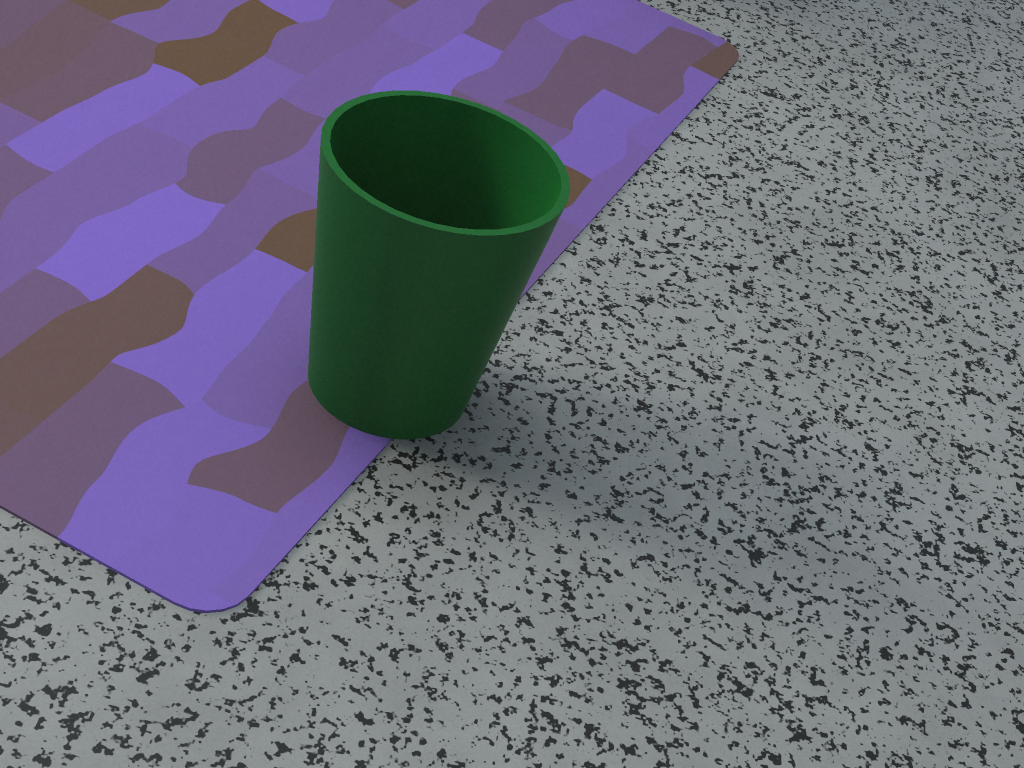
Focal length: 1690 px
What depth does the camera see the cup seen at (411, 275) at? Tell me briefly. 20.6in, roughly.
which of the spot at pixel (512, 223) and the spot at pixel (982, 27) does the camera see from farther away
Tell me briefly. The spot at pixel (982, 27), I'd say.
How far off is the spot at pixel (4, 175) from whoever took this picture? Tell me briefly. About 25.1in.
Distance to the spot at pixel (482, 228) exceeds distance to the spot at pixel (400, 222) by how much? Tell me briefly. Just about 3.0in.
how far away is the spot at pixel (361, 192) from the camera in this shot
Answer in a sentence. The camera is 20.2in from the spot at pixel (361, 192).
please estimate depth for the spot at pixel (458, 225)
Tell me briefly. Close to 23.3in.
